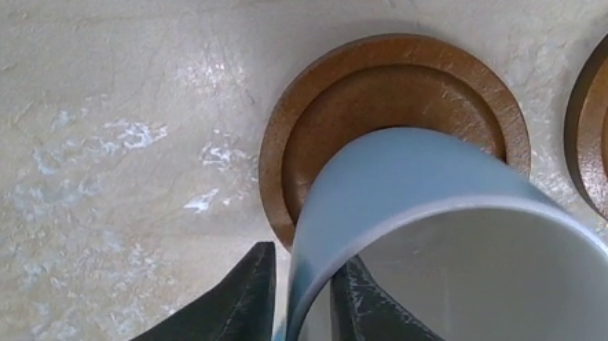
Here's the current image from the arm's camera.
Prompt: How much further along its pointing direction must the tool tip go to reach the level of the brown round wooden coaster at (385,81)?
Response: In the gripper's forward direction, the gap from the tips to the brown round wooden coaster at (385,81) measures 7.8 centimeters.

Prompt: How much further along its pointing direction must the tool tip go to reach the level of the light blue handled mug at (456,234)?
Response: In the gripper's forward direction, the gap from the tips to the light blue handled mug at (456,234) measures 4.3 centimeters.

Prompt: Relative to where the hand is now, is the light blue handled mug at (456,234) left or right?
Response: From the hand's current position, the light blue handled mug at (456,234) is to the right.

